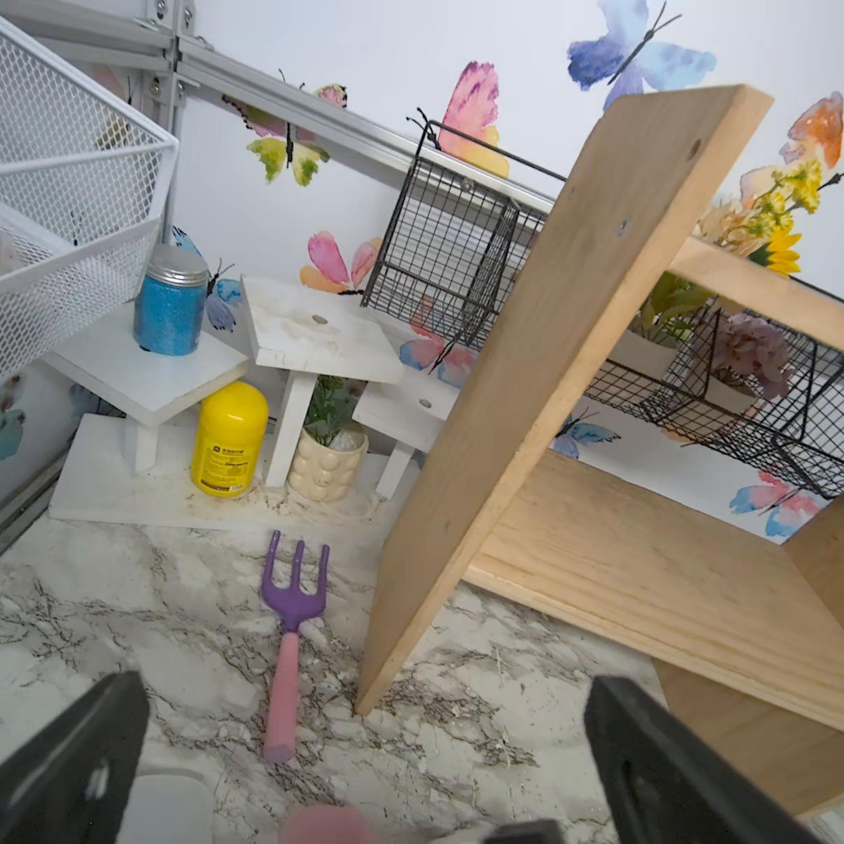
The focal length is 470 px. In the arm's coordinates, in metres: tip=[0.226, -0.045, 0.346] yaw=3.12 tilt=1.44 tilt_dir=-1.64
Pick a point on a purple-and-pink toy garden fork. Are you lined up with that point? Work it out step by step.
Purple-and-pink toy garden fork: pixel (290, 634)
Where the gripper would land if lowered vertically: below the image
Offset right in the image ≈ 0.040 m
Offset up in the image ≈ 0.221 m
Image right, in the arm's axes = (cos(yaw), sin(yaw)) = (cos(3.12), sin(3.12)) = (-1.000, 0.022)
Image up, in the arm's axes = (-sin(yaw), cos(yaw)) = (-0.022, -1.000)
Move = offset right · image right + offset up · image up = 0.040 · (-1.000, 0.022) + 0.221 · (-0.022, -1.000) = (-0.045, -0.220) m
Target = tip + move = (0.226, -0.045) + (-0.045, -0.220) = (0.181, -0.265) m
Length of the move = √((-0.045)² + (-0.220)²) = 0.225 m
Lined up (within 0.02 m)? 0.225 ≥ 0.02, so no
